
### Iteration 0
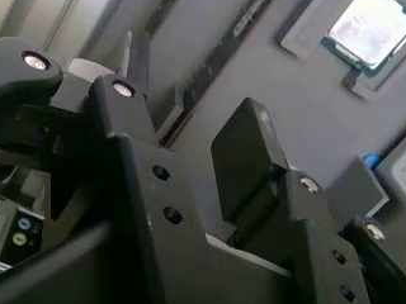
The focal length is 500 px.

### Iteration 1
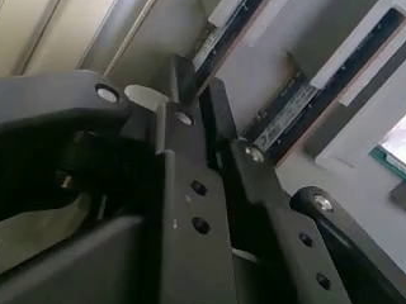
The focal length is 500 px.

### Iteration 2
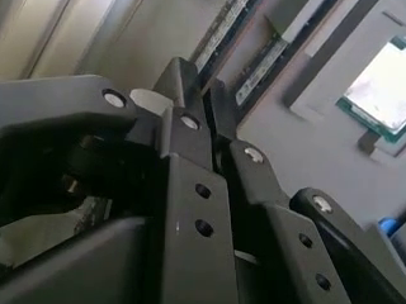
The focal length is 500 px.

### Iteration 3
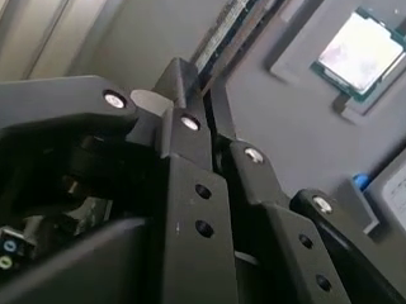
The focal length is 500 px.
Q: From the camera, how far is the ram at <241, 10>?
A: approx. 14.2 centimetres
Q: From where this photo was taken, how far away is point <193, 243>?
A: approx. 7.9 centimetres
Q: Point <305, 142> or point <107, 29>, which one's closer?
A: point <107, 29>
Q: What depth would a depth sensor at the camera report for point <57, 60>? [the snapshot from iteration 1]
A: approx. 16.2 centimetres
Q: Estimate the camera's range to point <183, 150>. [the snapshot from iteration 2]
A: approx. 11.0 centimetres
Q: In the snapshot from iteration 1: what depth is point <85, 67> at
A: approx. 16.5 centimetres
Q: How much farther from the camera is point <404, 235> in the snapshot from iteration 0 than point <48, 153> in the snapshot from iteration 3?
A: 16.4 centimetres
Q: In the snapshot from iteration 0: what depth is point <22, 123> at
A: approx. 9.9 centimetres
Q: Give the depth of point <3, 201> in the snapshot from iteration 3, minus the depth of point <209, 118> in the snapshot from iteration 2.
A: -4.6 centimetres
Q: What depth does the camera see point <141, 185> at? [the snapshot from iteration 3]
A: approx. 10.9 centimetres
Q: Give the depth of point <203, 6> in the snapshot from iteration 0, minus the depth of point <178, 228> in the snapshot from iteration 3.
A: 15.8 centimetres
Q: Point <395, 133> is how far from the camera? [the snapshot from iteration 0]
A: approx. 29.0 centimetres
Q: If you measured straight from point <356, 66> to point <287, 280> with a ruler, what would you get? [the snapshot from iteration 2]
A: approx. 14.2 centimetres
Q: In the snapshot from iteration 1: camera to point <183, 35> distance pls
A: approx. 15.7 centimetres
